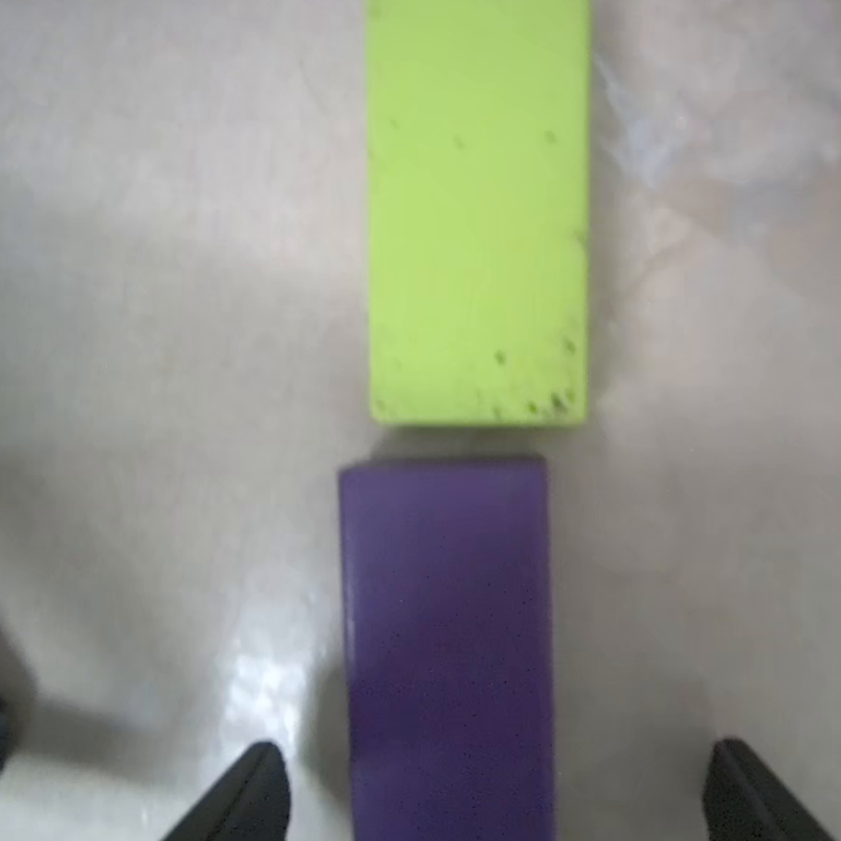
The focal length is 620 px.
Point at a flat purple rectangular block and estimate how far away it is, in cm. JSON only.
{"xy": [449, 679], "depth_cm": 8.8}
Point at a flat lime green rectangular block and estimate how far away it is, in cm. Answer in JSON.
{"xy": [481, 172], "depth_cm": 8.3}
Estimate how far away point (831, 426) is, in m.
0.097
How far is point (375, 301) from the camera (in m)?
0.085
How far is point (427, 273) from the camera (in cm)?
8.4
